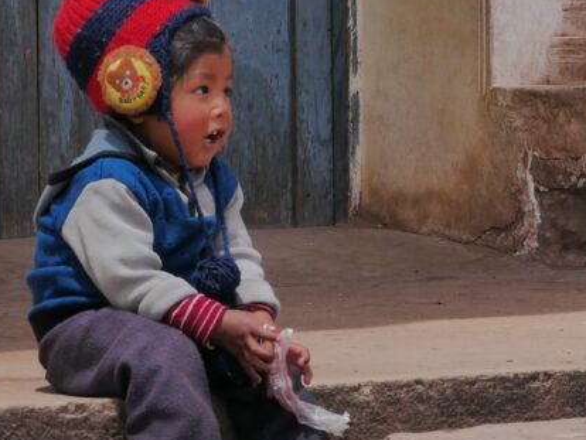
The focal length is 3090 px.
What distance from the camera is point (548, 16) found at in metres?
10.7

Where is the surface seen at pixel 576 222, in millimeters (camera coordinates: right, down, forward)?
(954, 10, 10356)

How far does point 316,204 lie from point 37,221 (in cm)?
516

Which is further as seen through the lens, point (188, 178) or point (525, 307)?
point (525, 307)

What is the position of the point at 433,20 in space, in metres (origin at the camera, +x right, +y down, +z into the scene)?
(0.50, -0.71, 11.01)

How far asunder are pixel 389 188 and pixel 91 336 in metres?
5.39

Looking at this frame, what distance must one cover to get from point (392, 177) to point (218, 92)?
5.03 m

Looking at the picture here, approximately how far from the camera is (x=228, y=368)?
20.0ft

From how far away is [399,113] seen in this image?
11.2 m

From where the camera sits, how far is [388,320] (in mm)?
8181

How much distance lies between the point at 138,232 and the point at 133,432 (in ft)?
1.25

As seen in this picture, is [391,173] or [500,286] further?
[391,173]

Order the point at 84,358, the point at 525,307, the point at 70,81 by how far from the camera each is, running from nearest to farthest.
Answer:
the point at 84,358 → the point at 525,307 → the point at 70,81

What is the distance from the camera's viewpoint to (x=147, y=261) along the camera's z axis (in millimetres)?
5887

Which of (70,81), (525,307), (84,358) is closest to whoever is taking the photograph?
(84,358)

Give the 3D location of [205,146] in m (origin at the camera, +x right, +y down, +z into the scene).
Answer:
(-0.17, -0.15, 6.14)

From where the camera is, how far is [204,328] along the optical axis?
586 cm

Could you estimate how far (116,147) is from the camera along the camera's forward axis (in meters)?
6.12

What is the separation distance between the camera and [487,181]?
35.3 ft

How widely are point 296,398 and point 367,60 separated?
18.1ft

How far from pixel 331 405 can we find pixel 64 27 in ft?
3.04

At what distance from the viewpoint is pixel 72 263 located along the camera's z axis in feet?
19.8

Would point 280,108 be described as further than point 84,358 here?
Yes
